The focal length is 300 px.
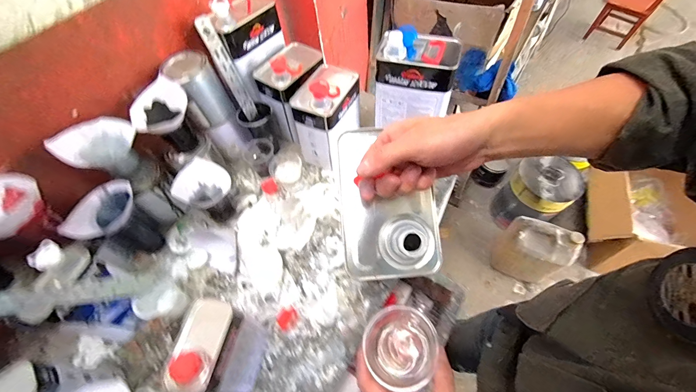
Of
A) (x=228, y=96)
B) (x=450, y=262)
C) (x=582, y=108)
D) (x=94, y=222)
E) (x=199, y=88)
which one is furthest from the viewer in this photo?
(x=450, y=262)

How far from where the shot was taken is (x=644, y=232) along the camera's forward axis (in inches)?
54.18

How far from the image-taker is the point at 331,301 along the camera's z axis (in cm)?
59.1

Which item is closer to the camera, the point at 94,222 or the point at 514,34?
the point at 94,222

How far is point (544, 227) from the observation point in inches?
45.10

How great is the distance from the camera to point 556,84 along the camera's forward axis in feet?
7.076

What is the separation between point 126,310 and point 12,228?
0.722 ft

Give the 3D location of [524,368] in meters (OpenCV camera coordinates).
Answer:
(0.186, 0.182, 0.315)

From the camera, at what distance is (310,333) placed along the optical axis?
561mm

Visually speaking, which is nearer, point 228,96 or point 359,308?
point 359,308

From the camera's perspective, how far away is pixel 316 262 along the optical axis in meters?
0.635

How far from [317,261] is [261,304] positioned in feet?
0.448

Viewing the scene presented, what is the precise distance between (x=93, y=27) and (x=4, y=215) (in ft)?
1.178

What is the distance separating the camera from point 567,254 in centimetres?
113.0

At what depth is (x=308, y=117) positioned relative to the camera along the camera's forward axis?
652mm

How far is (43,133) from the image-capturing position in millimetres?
543

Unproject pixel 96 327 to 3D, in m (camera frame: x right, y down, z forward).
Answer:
(-0.439, 0.229, 0.521)

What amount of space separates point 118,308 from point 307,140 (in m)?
0.500

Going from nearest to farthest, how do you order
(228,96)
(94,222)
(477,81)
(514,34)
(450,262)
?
(94,222) < (228,96) < (514,34) < (477,81) < (450,262)

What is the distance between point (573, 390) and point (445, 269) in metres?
1.244

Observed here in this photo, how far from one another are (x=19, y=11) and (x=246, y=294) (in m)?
0.585

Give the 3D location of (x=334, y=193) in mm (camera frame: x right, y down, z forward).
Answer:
(-33, -7, 728)

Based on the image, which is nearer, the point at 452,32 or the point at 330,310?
the point at 330,310
